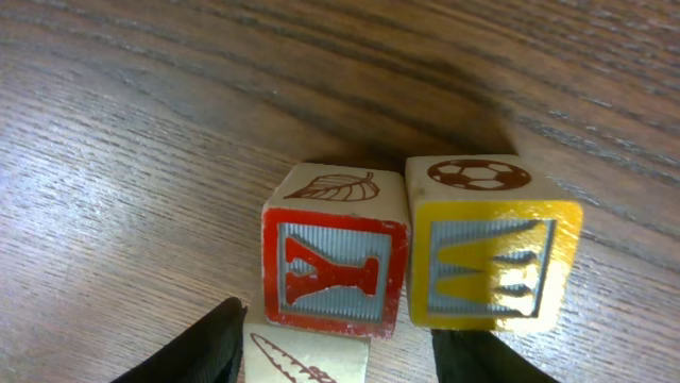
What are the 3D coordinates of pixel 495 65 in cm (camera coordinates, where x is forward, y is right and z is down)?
(8.3, 3.8, -3.0)

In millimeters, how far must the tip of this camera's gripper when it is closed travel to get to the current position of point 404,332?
32

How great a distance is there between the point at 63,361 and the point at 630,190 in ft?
0.685

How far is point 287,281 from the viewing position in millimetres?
75

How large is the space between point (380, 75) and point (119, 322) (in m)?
0.130

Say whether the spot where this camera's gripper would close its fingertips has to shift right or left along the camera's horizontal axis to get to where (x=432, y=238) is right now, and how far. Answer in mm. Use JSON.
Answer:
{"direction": "right", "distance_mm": 19}

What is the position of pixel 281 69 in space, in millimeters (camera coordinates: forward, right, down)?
(89, -15, -31)

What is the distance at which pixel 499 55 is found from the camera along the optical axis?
0.268 ft

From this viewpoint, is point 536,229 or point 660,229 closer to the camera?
point 536,229

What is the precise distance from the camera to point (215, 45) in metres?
0.089

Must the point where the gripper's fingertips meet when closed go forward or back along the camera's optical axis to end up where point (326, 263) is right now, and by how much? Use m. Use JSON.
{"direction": "back", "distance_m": 0.023}

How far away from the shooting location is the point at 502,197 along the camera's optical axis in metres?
0.065

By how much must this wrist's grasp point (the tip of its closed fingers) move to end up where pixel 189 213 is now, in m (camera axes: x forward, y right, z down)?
(0.013, -0.046, -0.028)

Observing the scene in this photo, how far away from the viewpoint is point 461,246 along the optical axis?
6.7 cm

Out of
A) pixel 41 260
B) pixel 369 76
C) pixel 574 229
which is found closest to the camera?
pixel 574 229

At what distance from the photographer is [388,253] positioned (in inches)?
2.74

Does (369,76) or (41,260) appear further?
(41,260)

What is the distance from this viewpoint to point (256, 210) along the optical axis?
105 mm

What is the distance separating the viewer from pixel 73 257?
12.1 centimetres

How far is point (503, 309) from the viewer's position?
70mm

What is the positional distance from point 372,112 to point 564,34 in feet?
0.155

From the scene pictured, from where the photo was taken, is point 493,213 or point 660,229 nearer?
point 493,213

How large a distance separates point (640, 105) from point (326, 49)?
7.7 cm

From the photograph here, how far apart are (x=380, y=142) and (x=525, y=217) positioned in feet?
0.135

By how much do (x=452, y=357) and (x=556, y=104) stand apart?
0.066 m

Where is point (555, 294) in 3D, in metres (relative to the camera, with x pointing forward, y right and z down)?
(0.068, 0.043, 0.021)

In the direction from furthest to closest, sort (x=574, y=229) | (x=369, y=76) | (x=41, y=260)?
(x=41, y=260) > (x=369, y=76) > (x=574, y=229)
